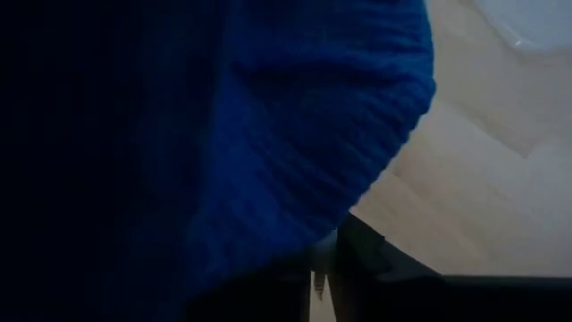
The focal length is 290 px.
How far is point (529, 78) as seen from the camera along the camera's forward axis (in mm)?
265

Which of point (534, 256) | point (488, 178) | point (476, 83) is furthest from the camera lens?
point (476, 83)

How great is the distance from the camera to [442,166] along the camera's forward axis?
23.0 centimetres

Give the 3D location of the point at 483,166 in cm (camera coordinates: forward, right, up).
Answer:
(22.8, 15.3, -0.3)

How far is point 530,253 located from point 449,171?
74 millimetres

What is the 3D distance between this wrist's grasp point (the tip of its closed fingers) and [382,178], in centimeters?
13.6

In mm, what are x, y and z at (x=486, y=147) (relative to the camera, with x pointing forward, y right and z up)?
(235, 161, 12)

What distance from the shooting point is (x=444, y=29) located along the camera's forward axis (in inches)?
11.83

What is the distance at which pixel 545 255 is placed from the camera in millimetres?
195

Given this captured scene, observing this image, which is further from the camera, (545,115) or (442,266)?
(545,115)

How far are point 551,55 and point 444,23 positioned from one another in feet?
0.334

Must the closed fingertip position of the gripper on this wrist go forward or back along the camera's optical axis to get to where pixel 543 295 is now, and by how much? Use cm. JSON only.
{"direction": "back", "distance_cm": 7.4}

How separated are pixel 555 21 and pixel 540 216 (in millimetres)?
223

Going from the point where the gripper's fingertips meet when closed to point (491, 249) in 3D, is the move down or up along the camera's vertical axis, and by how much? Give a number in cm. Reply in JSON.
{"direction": "down", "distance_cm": 4.2}

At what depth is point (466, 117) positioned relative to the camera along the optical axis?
0.250m

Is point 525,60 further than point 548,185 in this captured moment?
Yes

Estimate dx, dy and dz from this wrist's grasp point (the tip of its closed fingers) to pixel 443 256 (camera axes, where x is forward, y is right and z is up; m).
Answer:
(0.090, 0.096, -0.046)

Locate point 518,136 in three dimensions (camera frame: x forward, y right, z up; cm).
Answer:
(23.8, 18.9, 2.1)

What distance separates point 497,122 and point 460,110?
0.030 m

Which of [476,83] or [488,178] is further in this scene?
[476,83]

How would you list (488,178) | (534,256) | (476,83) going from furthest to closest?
(476,83) → (488,178) → (534,256)

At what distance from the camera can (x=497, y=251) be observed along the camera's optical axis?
19.8cm

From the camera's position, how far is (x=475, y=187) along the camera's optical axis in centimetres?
22.0

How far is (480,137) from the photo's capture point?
0.787 ft

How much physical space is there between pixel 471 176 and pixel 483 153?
25 millimetres

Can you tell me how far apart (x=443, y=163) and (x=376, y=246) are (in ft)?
0.629

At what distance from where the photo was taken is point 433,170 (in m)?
0.229
